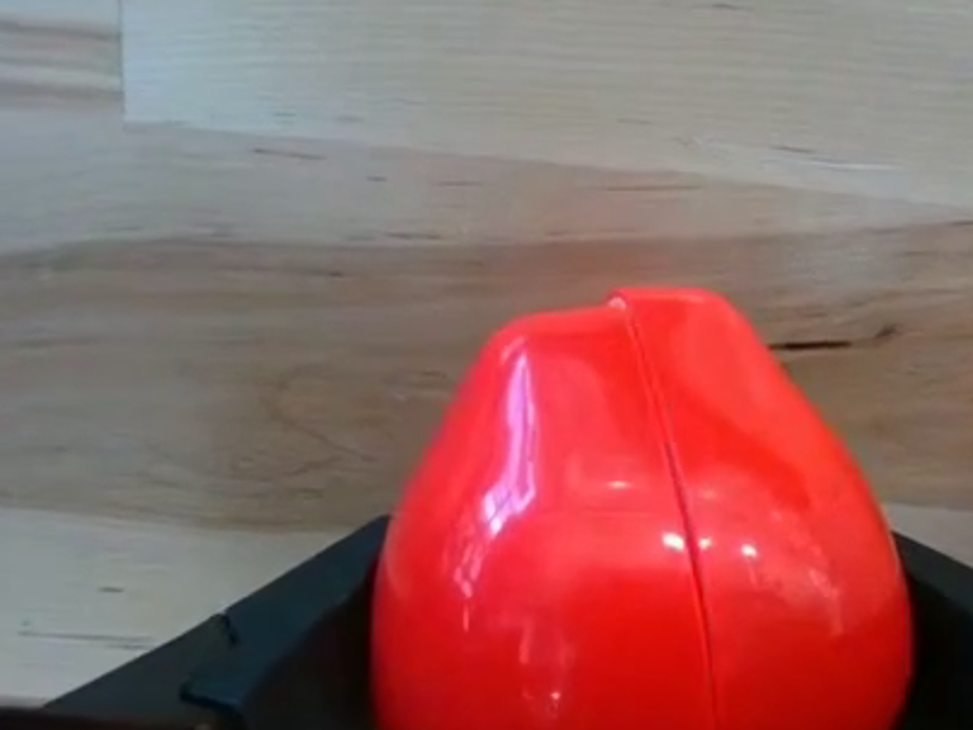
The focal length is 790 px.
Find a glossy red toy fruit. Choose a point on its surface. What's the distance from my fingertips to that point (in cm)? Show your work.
Where the fingertips would meet: pixel (636, 558), depth ≈ 11.0 cm
Glossy red toy fruit: pixel (645, 620), depth ≈ 6.8 cm
Ahead = object depth − fingertip depth = 6.8 − 11.0 = -4.2 cm
Right of the fingertips ≈ -0.3 cm
Down from the fingertips ≈ -0.2 cm
Straight-line distance = √(ahead² + right² + down²) = √((-4.2)² + (-0.3)² + (-0.2)²) = 4.2 cm
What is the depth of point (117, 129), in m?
0.102
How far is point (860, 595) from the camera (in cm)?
7.3
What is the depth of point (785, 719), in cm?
7.0
